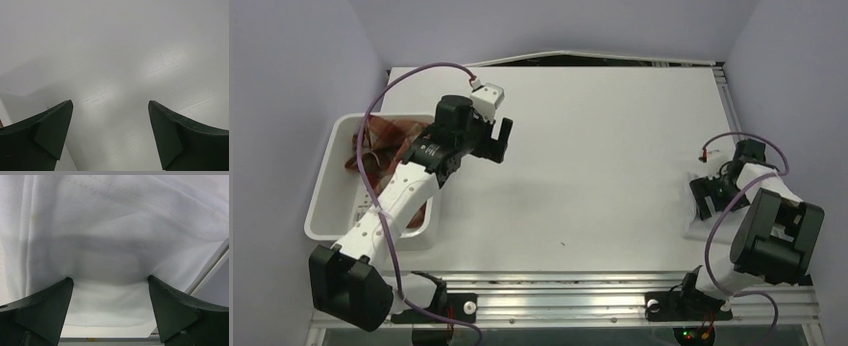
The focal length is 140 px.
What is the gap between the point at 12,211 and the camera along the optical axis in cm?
9.9

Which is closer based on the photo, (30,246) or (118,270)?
(30,246)

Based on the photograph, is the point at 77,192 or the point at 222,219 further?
the point at 222,219

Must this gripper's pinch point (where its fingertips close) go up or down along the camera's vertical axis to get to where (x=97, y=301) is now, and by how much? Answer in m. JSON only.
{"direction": "down", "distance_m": 0.028}

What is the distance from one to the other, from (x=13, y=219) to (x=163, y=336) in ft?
0.462

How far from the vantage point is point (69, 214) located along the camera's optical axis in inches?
4.14

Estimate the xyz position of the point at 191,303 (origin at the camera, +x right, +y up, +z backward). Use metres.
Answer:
(0.041, -0.023, -0.076)

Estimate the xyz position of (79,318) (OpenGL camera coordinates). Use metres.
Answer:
(-0.047, -0.076, -0.187)

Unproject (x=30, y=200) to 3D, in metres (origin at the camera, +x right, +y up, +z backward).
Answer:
(-0.058, 0.042, -0.096)

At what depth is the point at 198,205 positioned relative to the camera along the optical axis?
0.392 ft

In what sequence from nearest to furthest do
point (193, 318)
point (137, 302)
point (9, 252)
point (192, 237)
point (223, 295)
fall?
1. point (193, 318)
2. point (9, 252)
3. point (192, 237)
4. point (137, 302)
5. point (223, 295)

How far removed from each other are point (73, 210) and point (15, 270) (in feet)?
0.259

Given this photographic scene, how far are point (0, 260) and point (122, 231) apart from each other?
0.111 meters

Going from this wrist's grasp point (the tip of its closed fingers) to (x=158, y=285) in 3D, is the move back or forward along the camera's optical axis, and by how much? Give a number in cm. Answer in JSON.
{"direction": "back", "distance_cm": 3.3}

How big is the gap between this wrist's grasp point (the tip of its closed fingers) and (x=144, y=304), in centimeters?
6.9

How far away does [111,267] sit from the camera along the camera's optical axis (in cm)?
13.7

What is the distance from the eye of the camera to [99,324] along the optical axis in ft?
0.675

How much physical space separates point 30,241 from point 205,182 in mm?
147

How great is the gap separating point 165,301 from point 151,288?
39 mm

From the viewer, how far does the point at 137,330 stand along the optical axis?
248mm

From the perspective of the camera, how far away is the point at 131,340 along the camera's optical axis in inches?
10.89

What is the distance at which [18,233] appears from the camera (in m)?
0.107

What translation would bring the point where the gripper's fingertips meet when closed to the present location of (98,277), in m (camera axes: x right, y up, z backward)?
(-0.012, 0.003, 0.004)

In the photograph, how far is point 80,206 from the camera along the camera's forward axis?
0.103 metres

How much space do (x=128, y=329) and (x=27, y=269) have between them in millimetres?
187

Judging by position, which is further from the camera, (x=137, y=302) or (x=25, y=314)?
(x=137, y=302)

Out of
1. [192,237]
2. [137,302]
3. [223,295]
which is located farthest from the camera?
[223,295]
